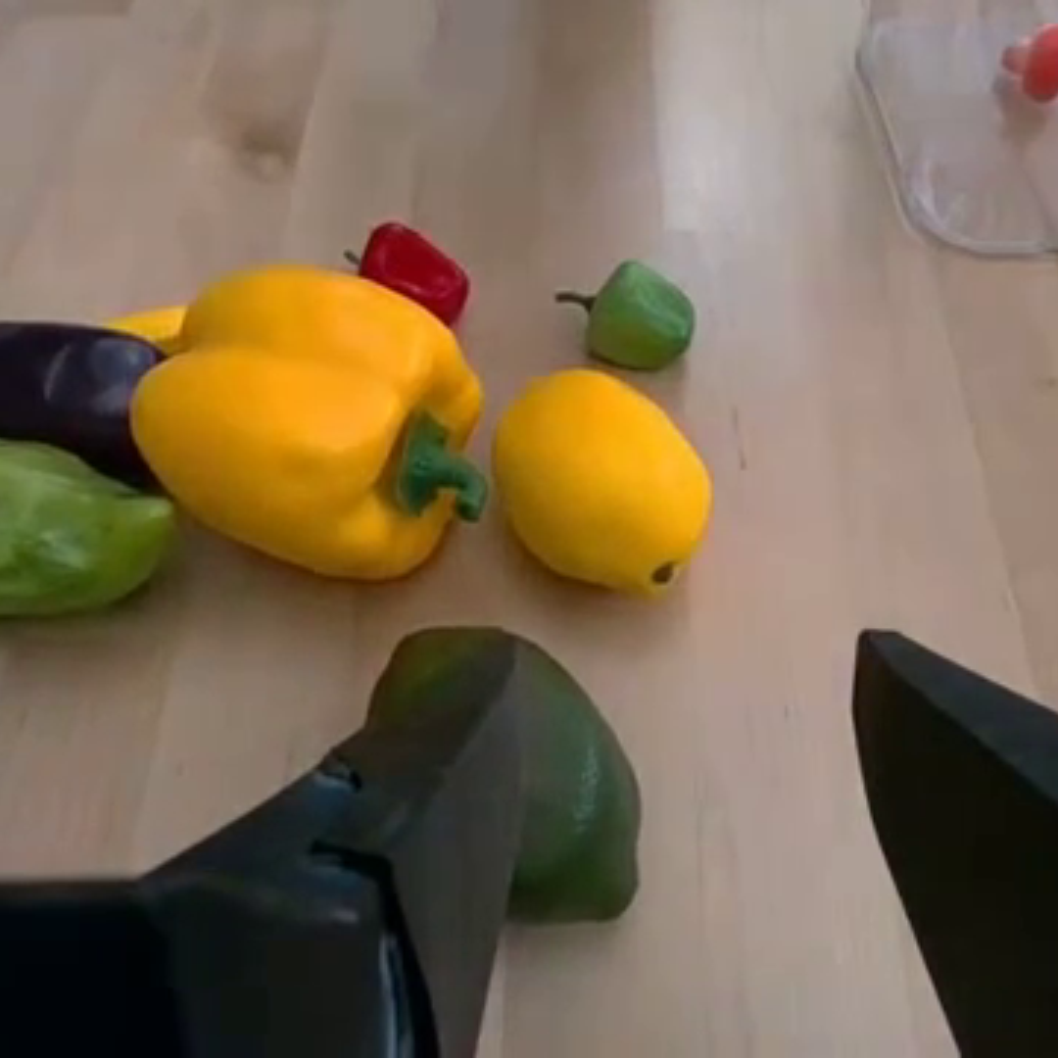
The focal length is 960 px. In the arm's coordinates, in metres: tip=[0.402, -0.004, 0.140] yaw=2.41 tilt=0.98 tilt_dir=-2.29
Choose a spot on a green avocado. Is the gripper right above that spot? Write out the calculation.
Green avocado: pixel (574, 880)
Spot straight below the gripper: (640, 955)
Error right in the image ≈ -0.014 m
Error up in the image ≈ 0.007 m
Image right, in the arm's axes = (cos(yaw), sin(yaw)) = (cos(2.41), sin(2.41)) = (-0.744, 0.668)
Image up, in the arm's axes = (-sin(yaw), cos(yaw)) = (-0.668, -0.744)
Move = error right · image right + error up · image up = -0.014 · (-0.744, 0.668) + 0.007 · (-0.668, -0.744) = (0.006, -0.015) m
Goal = tip + move = (0.402, -0.004) + (0.006, -0.015) = (0.408, -0.019) m
Length of the move = √(0.006² + (-0.015)²) = 0.016 m
Lined up (within 0.02 m)? 0.016 < 0.02, so yes
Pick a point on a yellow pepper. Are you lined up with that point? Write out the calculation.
Yellow pepper: pixel (307, 409)
Spot straight below the gripper: (640, 955)
Error right in the image ≈ -0.079 m
Error up in the image ≈ 0.104 m
Image right, in the arm's axes = (cos(yaw), sin(yaw)) = (cos(2.41), sin(2.41)) = (-0.744, 0.668)
Image up, in the arm's axes = (-sin(yaw), cos(yaw)) = (-0.668, -0.744)
Move = error right · image right + error up · image up = -0.079 · (-0.744, 0.668) + 0.104 · (-0.668, -0.744) = (-0.011, -0.130) m
Goal = tip + move = (0.402, -0.004) + (-0.011, -0.130) = (0.391, -0.134) m
Length of the move = √((-0.011)² + (-0.130)²) = 0.130 m
Lined up (within 0.02 m)? 0.130 ≥ 0.02, so no
